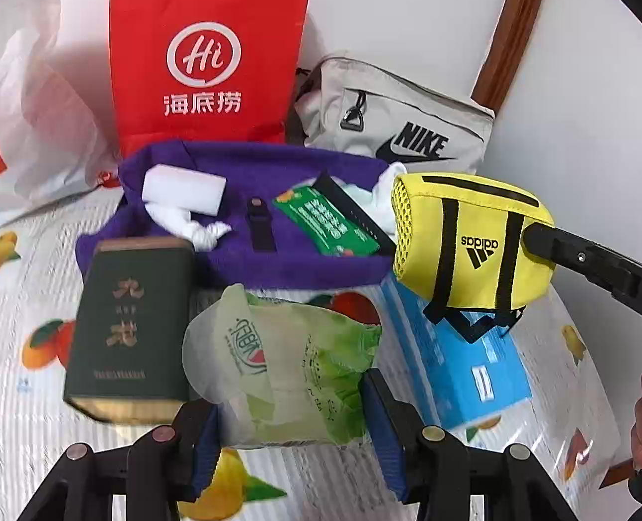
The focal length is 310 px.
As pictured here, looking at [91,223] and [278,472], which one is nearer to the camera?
[278,472]

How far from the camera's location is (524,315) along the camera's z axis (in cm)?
34.2

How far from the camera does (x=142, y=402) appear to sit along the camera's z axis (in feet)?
0.411

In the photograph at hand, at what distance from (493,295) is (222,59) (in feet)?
1.175

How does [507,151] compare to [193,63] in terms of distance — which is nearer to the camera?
[193,63]

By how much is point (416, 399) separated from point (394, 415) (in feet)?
0.555

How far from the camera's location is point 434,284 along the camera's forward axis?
15.4cm

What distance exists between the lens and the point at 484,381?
187 millimetres

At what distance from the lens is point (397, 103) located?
401 millimetres

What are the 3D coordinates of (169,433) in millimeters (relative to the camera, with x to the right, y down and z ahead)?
(-42, 47, 67)

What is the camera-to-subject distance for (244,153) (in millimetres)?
378

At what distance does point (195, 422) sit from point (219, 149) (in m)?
0.363

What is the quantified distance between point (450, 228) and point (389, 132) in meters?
0.314

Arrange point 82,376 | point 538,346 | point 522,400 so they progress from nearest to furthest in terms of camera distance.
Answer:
point 82,376 → point 522,400 → point 538,346

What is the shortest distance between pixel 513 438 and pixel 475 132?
47.0cm

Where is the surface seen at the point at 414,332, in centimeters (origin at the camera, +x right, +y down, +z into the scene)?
(7.8, 5.9, 24.2)

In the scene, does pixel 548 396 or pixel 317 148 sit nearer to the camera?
pixel 548 396

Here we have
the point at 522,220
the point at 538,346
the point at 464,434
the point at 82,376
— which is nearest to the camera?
the point at 82,376

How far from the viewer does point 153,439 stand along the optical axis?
63 millimetres

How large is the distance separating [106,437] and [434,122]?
54.7 centimetres

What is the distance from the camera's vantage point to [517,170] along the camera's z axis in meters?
0.586

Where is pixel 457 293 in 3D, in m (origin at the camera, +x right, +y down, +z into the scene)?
(0.077, 0.017, 0.158)

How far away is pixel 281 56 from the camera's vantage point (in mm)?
309
